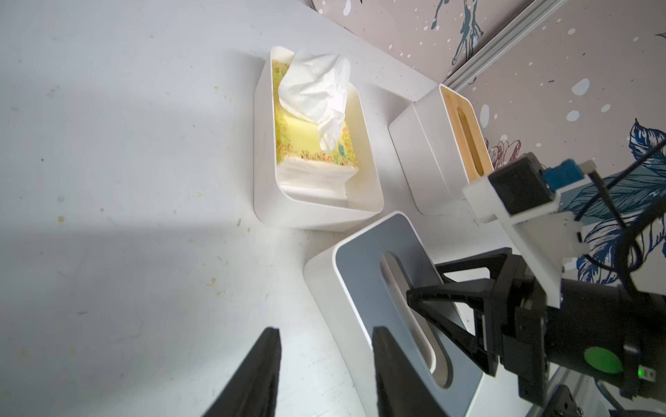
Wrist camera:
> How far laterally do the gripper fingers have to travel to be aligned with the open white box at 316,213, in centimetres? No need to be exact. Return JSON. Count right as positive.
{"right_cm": -1}
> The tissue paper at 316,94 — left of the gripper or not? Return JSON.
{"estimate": true}
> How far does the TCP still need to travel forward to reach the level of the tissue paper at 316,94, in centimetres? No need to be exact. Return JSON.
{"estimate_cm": 21}
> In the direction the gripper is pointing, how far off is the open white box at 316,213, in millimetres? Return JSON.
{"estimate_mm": 126}
